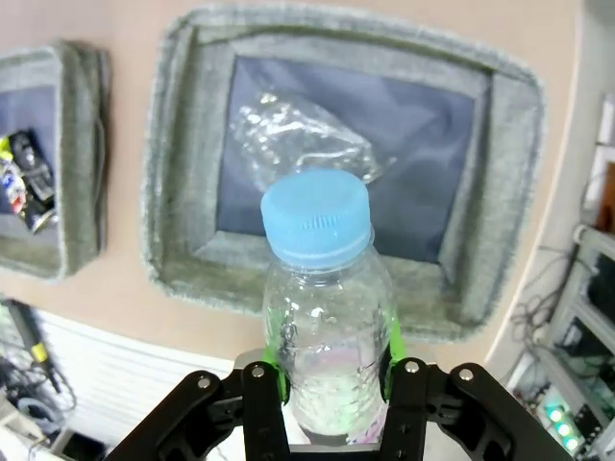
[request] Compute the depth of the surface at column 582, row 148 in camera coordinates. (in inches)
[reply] 41.3
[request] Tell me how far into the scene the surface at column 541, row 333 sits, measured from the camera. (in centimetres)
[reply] 130.1
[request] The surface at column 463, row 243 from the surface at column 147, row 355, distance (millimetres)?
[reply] 543
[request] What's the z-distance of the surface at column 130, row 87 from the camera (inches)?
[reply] 11.2
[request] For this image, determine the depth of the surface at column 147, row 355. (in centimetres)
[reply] 56.6
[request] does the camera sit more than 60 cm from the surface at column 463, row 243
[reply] No.
